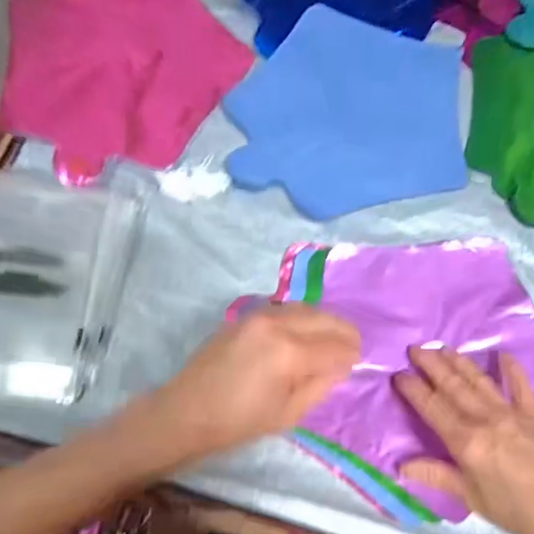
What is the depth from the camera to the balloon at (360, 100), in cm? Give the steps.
Opposite edges: (223, 108), (459, 108)
True span across the line of sight: about 23.5 cm
Apparent span = 459 - 223 = 236 px
Focal length: about 470 px
Depth = focal length * true span / apparent span = 470 * 23.5 / 236 = 46.8 cm
